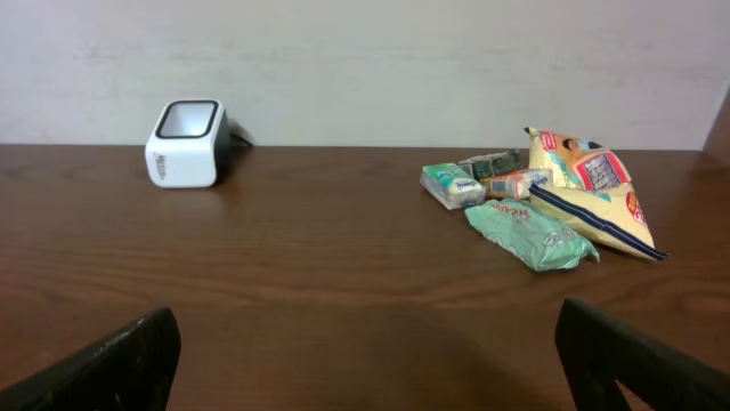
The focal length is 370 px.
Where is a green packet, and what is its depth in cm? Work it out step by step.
Pixel: (528, 233)
Edge pixels: (484, 203), (576, 264)
Span in pixels = √((576 - 484)² + (264 - 203)²) = 110 px
True span ≈ 10.4 cm
Distance from the camera = focal length · true span / span in pixels = 370 · 10.4 / 110 = 35.0 cm
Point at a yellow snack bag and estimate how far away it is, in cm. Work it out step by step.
Pixel: (601, 212)
Edge pixels: (592, 238), (610, 189)
Span in pixels = √((610 - 592)² + (238 - 189)²) = 52 px
True span ≈ 5.4 cm
Distance from the camera = focal length · true span / span in pixels = 370 · 5.4 / 52 = 38.4 cm
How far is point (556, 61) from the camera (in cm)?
54.5
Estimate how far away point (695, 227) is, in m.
0.417
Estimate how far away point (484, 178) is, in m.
0.471
